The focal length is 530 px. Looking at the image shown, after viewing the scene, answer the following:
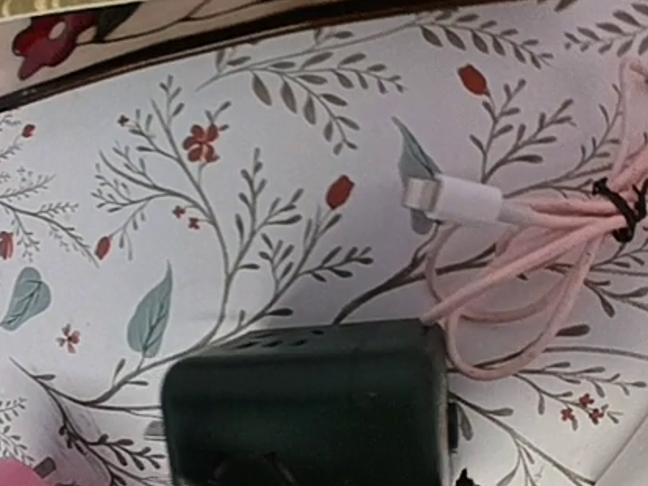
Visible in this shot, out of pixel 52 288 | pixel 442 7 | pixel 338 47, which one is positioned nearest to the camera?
pixel 442 7

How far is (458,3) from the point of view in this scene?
127 millimetres

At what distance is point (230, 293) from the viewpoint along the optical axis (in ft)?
0.528

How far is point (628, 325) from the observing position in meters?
0.131

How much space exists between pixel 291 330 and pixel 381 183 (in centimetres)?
4.8

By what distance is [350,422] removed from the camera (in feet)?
0.304

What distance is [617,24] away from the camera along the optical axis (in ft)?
0.432

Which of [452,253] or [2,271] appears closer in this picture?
[452,253]

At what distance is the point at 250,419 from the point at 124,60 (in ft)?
0.376

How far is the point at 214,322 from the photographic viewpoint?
0.162 m

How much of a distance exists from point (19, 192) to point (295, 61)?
0.393ft

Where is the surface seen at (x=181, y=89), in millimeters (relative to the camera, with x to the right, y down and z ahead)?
(-46, -51, 166)

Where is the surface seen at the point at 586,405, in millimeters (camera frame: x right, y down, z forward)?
(75, 45, 134)

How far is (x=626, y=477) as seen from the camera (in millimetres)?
125

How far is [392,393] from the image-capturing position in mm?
91

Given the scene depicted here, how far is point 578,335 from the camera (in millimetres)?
135

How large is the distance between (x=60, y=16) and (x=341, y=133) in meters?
0.115

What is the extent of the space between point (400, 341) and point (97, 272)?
0.120 metres

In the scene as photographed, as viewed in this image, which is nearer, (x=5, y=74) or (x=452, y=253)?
(x=452, y=253)

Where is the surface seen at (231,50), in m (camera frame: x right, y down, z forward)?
(-0.029, -0.062, 0.162)

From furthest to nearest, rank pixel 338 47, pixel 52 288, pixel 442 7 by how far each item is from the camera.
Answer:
pixel 52 288
pixel 338 47
pixel 442 7

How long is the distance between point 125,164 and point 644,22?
172 mm

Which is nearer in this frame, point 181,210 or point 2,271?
point 181,210
